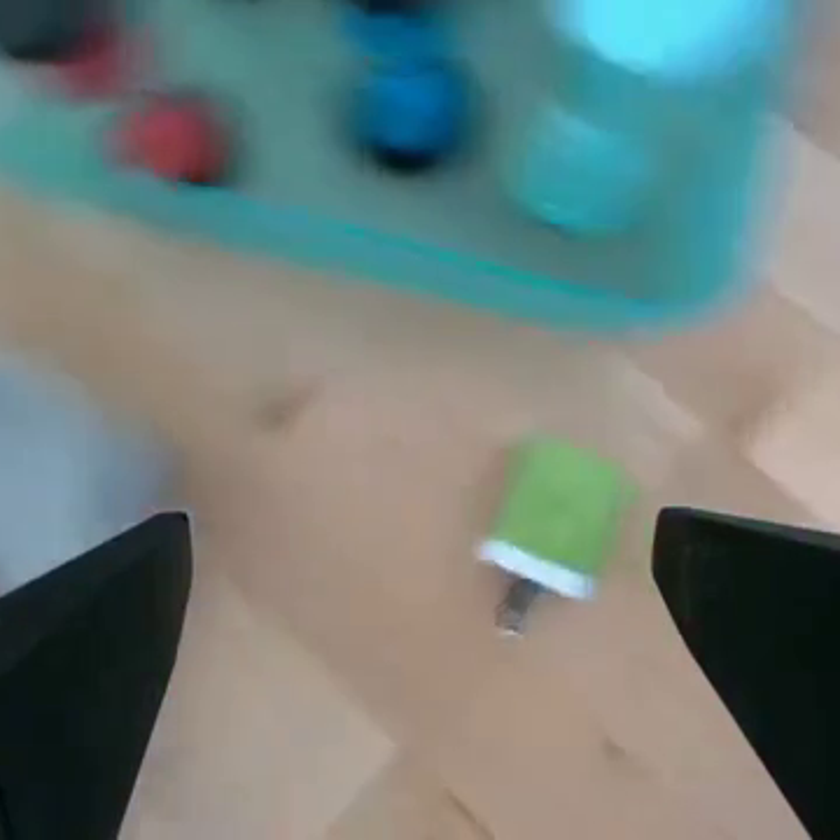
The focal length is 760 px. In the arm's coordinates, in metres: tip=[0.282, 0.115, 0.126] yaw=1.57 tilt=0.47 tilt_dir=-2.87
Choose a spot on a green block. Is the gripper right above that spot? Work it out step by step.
Green block: pixel (556, 519)
Where the gripper would land: (452, 514)
Error right in the picture ≈ 0.030 m
Error up in the picture ≈ 0.000 m
Picture right, in the arm's axes = (cos(yaw), sin(yaw)) = (cos(1.57), sin(1.57)) = (0.001, 1.000)
Picture up, in the arm's axes = (-sin(yaw), cos(yaw)) = (-1.000, 0.001)
Move = error right × picture right + error up × picture up = 0.030 × (0.001, 1.000) + 0.000 × (-1.000, 0.001) = (0.000, 0.030) m
Target = tip + move = (0.282, 0.115) + (0.000, 0.030) = (0.282, 0.145) m
Distance to move = √(0.000² + 0.030²) = 0.030 m
Lined up (within 0.02 m)? 0.030 ≥ 0.02, so no
